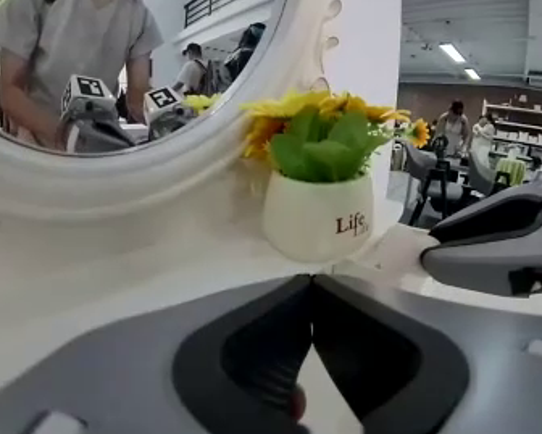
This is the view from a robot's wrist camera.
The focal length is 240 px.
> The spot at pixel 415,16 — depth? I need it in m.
That's 2.300m.
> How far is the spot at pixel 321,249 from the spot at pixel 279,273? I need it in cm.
They're about 4.5cm apart.
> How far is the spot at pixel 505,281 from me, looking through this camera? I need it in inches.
I'd estimate 4.4in.
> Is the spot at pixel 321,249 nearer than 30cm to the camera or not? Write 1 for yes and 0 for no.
1
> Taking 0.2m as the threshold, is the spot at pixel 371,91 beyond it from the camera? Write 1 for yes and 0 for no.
1
